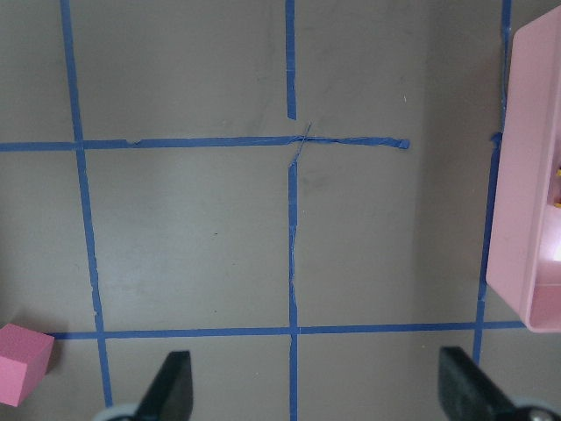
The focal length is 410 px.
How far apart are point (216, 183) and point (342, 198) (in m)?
0.147

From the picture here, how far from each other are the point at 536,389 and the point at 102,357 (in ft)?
1.859

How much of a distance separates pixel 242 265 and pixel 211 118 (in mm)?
175

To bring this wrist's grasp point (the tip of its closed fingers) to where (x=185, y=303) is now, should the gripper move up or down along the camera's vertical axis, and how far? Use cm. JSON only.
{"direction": "down", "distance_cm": 5.6}

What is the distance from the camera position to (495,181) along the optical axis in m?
0.476

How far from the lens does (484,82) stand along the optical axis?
1.484 ft

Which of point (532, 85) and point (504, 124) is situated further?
point (504, 124)

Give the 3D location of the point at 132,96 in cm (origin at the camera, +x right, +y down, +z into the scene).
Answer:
(-16.5, -12.8, 45.0)

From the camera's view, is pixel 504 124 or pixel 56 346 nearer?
pixel 504 124

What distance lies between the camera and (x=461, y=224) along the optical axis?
48.6 cm

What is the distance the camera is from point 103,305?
1.642 ft

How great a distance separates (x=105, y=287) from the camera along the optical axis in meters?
0.496

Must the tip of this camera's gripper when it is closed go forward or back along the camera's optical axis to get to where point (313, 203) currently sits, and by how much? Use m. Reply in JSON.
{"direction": "forward", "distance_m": 0.317}

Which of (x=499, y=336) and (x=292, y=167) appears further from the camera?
(x=499, y=336)

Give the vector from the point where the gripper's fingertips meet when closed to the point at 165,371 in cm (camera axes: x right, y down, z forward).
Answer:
(-4.9, -0.7, -3.1)

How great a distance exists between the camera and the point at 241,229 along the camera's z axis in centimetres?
48.3

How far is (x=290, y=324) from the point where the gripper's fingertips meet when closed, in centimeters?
35.8

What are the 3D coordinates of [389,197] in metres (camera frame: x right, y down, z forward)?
(0.127, -0.017, 0.478)

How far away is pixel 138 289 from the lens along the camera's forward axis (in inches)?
19.56

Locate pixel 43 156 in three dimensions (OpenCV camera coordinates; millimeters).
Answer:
(-271, -63, 462)

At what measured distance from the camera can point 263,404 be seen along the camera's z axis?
0.531 meters

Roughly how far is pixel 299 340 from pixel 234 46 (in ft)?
1.173

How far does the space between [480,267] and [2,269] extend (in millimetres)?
582

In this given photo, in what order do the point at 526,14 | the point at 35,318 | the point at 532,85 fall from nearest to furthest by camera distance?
1. the point at 532,85
2. the point at 526,14
3. the point at 35,318

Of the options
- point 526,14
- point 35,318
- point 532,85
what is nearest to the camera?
point 532,85

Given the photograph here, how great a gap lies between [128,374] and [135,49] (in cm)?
39.3

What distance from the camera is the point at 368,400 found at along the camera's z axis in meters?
0.533
